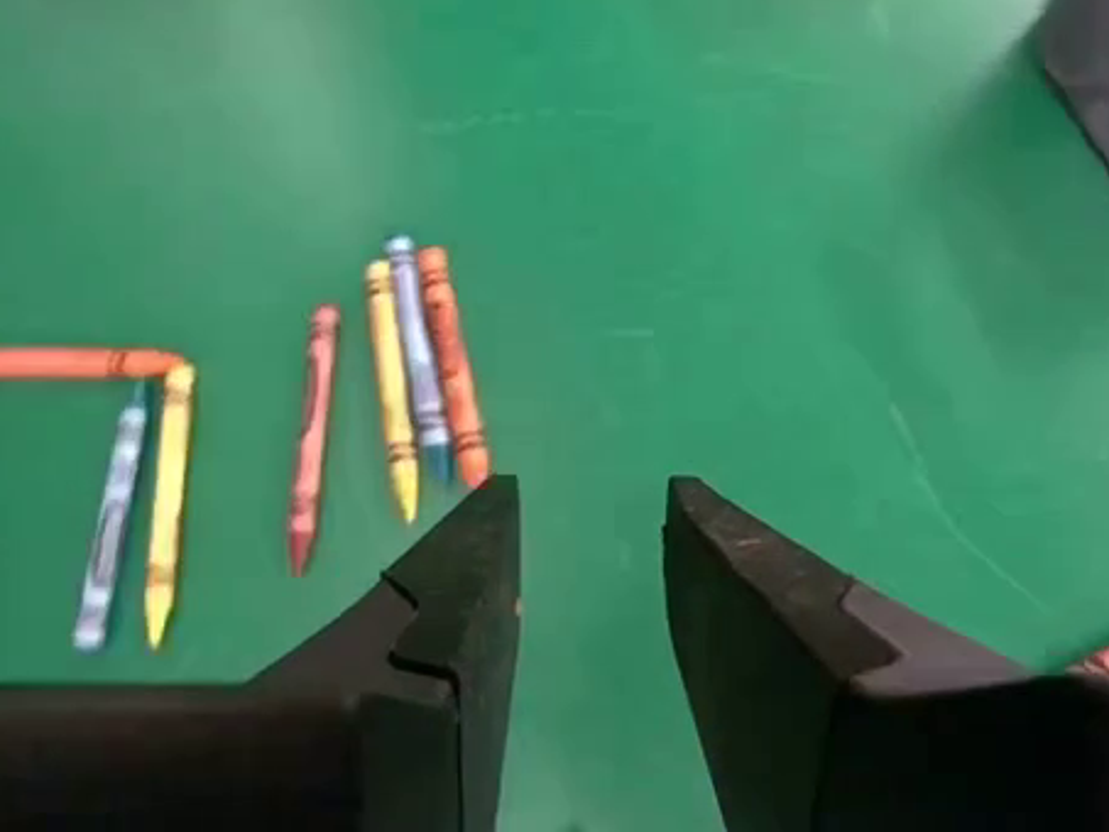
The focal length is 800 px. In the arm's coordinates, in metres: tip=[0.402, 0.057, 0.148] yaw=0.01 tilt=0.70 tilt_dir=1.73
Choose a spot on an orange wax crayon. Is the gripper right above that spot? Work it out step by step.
Orange wax crayon: pixel (441, 304)
Going straight down, the gripper lands at: (626, 599)
Gap right in the picture ≈ -0.060 m
Gap up in the picture ≈ 0.099 m
Picture right, in the arm's axes = (cos(yaw), sin(yaw)) = (cos(0.01), sin(0.01)) = (1.000, 0.010)
Picture up, in the arm's axes = (-sin(yaw), cos(yaw)) = (-0.010, 1.000)
Move = gap right × picture right + gap up × picture up = -0.060 × (1.000, 0.010) + 0.099 × (-0.010, 1.000) = (-0.061, 0.098) m
New position = tip + move = (0.402, 0.057) + (-0.061, 0.098) = (0.341, 0.155) m
Distance to move = √((-0.061)² + 0.098²) = 0.115 m
Lined up (within 0.02 m)? 0.115 ≥ 0.02, so no
